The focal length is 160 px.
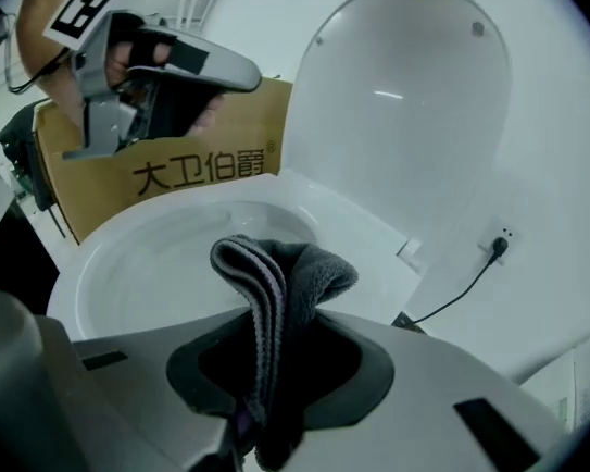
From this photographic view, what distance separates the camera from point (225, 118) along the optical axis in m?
0.315

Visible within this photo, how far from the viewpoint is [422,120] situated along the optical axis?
147 mm

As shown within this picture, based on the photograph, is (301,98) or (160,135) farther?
(301,98)

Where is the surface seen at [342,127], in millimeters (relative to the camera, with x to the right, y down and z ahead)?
(82, -179, 237)

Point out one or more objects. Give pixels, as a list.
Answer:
- seat (362,225)
- folded dark grey cloth (283,278)

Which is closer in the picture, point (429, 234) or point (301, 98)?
point (429, 234)

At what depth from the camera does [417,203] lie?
181 millimetres

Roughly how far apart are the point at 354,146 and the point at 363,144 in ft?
0.051

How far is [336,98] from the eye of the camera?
0.227 meters

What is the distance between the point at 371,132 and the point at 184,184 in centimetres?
41.4

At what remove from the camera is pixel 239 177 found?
0.426m

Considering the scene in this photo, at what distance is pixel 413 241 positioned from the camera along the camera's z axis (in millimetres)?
191

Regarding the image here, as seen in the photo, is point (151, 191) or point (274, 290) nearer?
point (274, 290)

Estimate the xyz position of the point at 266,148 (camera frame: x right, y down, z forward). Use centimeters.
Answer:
(-7.9, -24.8, 42.4)

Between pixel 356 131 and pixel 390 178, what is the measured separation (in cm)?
9.3

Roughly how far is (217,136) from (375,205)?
1.238 ft

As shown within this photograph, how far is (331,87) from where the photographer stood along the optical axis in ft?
0.737

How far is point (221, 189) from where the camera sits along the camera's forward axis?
296mm
